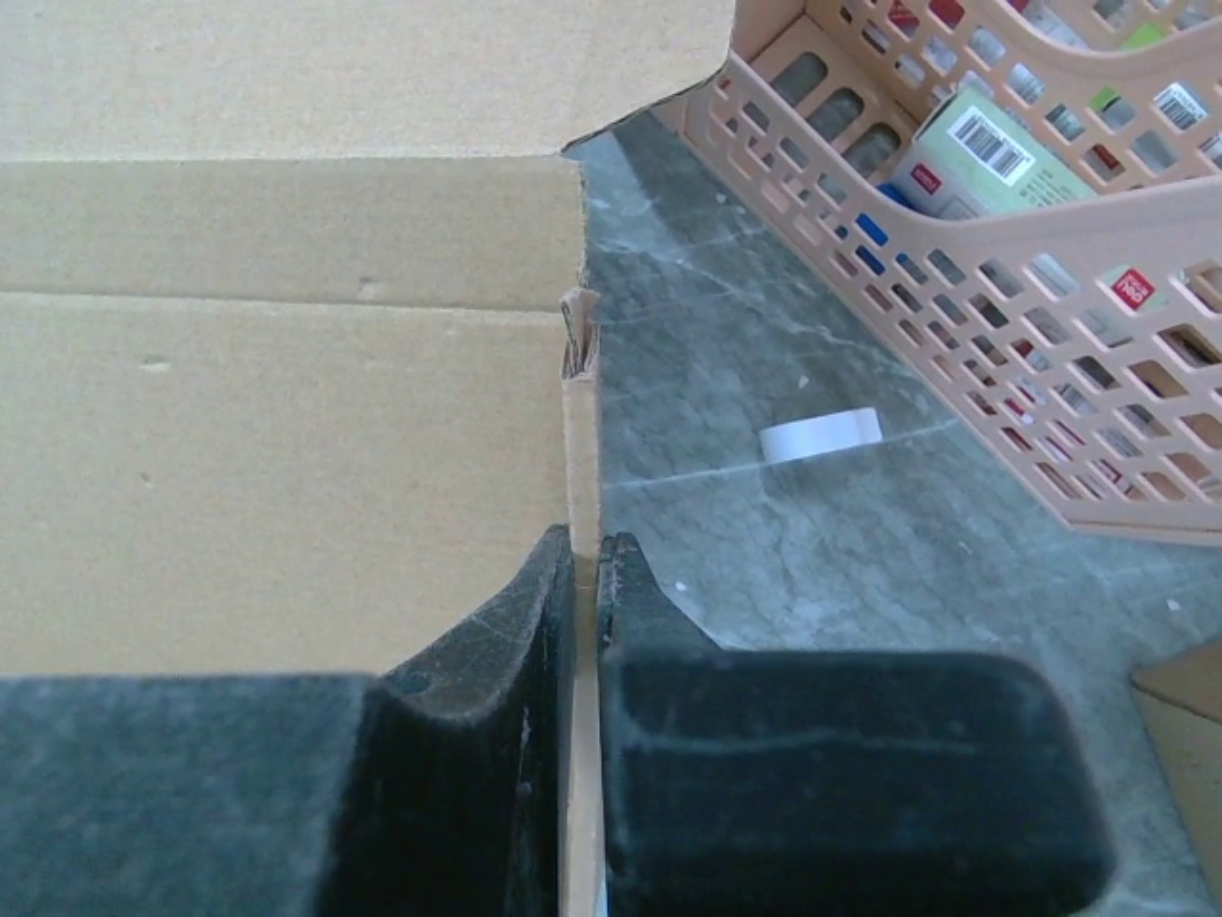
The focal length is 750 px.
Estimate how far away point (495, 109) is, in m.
0.135
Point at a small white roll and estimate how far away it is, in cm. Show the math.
Pixel: (825, 434)
Edges: (761, 447), (879, 423)
Size in pixels = √((879 − 761)² + (447 − 423)²) = 120 px
Actual size ≈ 5.2 cm
Depth = focal length × actual size / size in pixels = 750 × 5.2 / 120 = 32.5 cm
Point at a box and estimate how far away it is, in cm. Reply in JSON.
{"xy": [1177, 692], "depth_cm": 30.3}
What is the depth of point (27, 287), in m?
0.165
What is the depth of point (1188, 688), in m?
0.302
